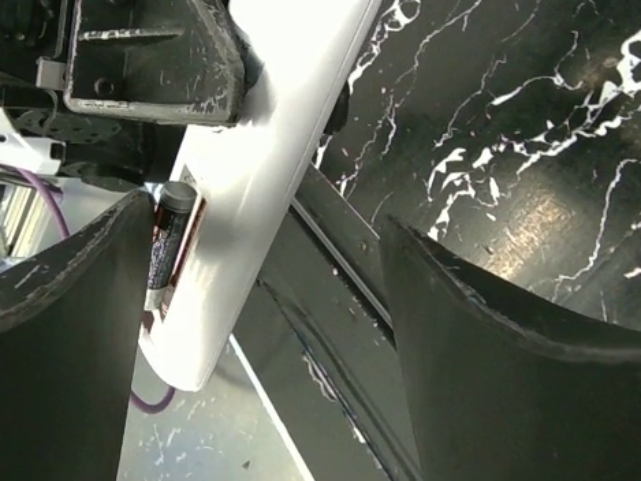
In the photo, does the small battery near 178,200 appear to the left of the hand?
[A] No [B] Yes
[B] Yes

